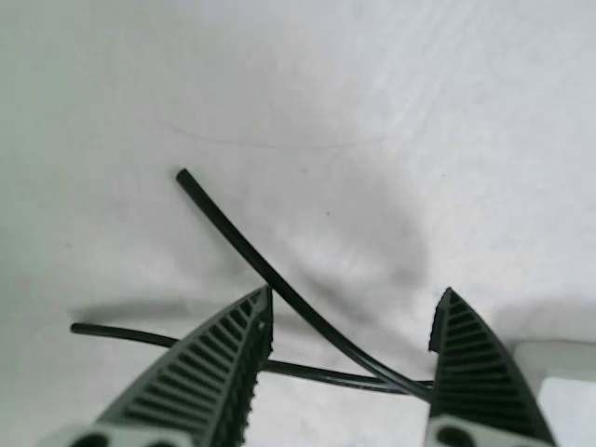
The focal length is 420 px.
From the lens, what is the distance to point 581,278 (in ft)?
0.41

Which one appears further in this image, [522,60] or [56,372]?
[56,372]

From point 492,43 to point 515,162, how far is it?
0.03m

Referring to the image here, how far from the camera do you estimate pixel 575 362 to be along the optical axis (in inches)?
4.67

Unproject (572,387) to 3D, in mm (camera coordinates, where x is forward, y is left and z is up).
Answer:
(116, -78, -47)

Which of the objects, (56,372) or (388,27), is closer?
(388,27)

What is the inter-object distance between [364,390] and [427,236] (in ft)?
0.19

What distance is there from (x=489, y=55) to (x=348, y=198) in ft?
0.16

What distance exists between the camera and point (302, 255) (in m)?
0.13

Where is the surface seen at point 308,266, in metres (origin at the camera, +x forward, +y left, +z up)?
(0.127, -0.006, -0.015)

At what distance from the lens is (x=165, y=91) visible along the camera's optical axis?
11.3cm

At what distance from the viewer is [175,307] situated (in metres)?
0.13

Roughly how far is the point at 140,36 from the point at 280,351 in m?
0.10

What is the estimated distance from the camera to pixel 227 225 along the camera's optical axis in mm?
122

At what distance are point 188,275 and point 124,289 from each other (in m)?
0.02

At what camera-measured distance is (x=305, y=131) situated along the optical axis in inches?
4.48

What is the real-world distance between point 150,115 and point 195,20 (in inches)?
1.06

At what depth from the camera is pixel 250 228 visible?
0.406ft

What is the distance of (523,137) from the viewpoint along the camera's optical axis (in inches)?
4.39

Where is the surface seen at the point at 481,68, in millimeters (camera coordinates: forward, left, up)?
(107, -48, 37)
